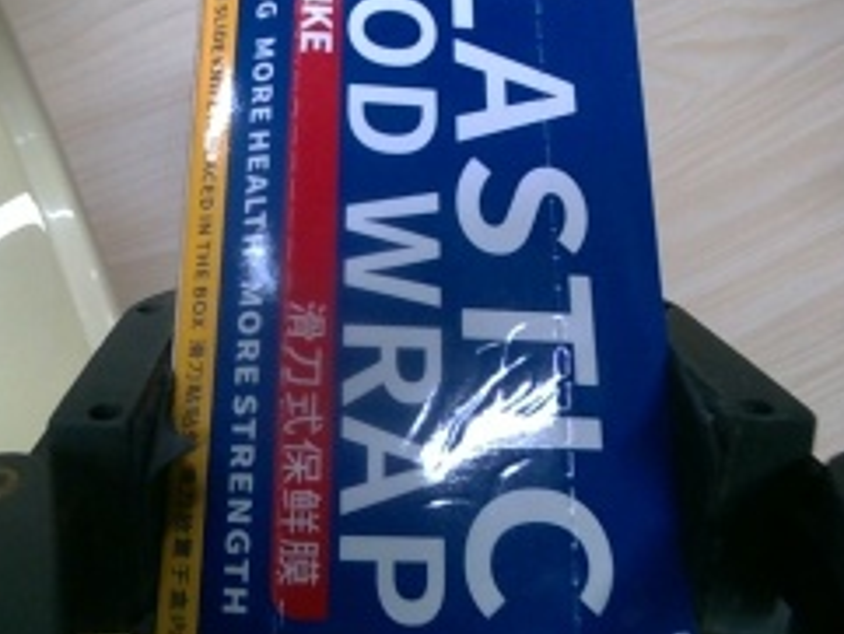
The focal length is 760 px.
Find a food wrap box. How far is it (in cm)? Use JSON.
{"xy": [422, 544], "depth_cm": 7.8}
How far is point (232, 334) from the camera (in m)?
0.09
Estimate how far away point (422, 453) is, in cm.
8.1
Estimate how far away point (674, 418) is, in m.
0.08
